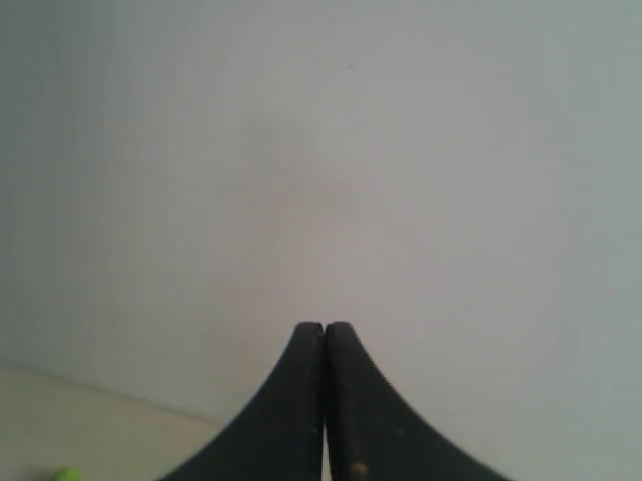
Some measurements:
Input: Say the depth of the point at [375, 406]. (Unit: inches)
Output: 3.1 inches
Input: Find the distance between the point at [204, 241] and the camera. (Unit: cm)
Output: 62.1 centimeters
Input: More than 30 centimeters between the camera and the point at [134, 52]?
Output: Yes
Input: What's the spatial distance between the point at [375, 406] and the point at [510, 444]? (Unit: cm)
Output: 61.6 centimeters
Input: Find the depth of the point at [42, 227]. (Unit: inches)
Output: 26.5 inches
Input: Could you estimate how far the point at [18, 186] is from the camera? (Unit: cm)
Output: 65.9 centimeters
